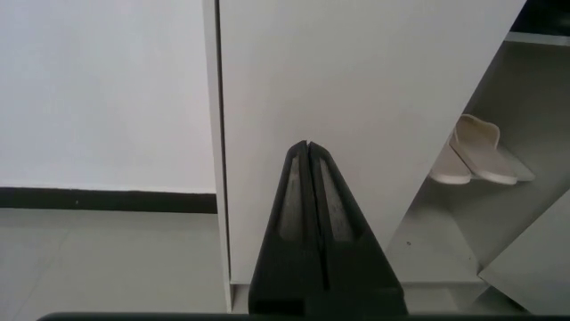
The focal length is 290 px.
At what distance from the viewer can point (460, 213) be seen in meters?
0.57

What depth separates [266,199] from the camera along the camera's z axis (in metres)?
0.30

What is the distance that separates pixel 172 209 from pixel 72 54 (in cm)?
35.3

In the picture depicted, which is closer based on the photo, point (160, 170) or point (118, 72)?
point (118, 72)

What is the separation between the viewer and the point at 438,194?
24.68 inches

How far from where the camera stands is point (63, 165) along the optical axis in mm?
581

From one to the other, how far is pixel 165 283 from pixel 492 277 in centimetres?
58.2

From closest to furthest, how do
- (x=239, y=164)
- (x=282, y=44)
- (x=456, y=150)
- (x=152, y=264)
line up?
1. (x=282, y=44)
2. (x=239, y=164)
3. (x=456, y=150)
4. (x=152, y=264)

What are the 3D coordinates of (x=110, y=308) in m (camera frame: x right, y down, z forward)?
(-0.304, 0.256, 0.513)

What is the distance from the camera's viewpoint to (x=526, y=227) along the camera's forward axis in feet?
1.38

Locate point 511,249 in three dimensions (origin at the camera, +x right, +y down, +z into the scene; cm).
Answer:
(35.0, 13.0, 43.7)

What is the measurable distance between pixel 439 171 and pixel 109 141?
563 millimetres

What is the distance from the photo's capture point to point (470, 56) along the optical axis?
0.22 meters

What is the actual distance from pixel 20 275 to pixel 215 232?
0.36 metres

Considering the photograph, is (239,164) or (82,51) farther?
(82,51)

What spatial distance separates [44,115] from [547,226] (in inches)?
31.71

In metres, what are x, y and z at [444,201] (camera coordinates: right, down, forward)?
(0.346, 0.082, 0.614)

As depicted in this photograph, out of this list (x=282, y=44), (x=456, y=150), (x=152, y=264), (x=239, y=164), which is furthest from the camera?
(x=152, y=264)

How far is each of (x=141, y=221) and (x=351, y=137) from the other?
1.829 feet

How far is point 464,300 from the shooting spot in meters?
0.55

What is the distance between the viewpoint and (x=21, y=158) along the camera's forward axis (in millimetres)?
567

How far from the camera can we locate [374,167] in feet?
0.94

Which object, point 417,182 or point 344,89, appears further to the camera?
point 417,182
